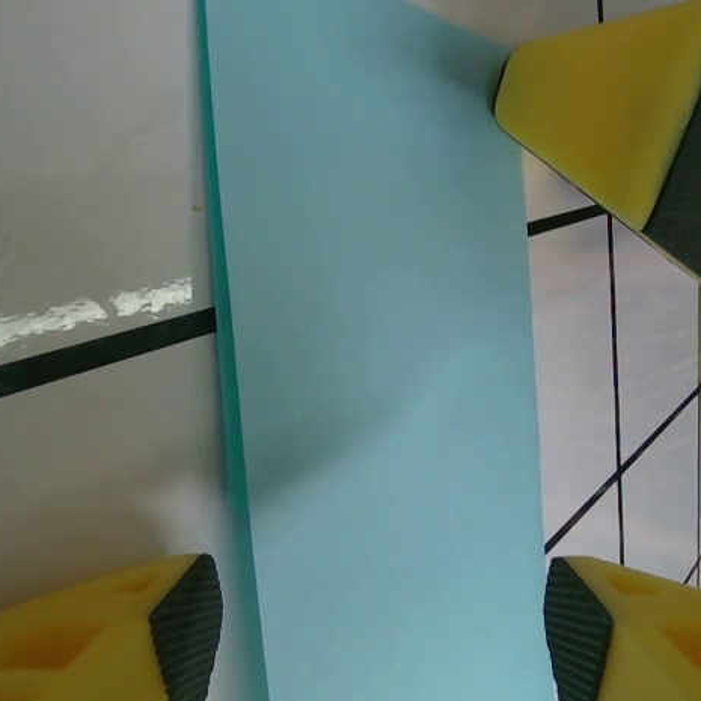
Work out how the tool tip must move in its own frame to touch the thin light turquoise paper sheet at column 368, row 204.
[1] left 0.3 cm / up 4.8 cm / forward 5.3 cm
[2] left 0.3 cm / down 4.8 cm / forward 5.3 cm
1

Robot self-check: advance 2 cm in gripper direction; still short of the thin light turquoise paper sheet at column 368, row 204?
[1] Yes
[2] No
1

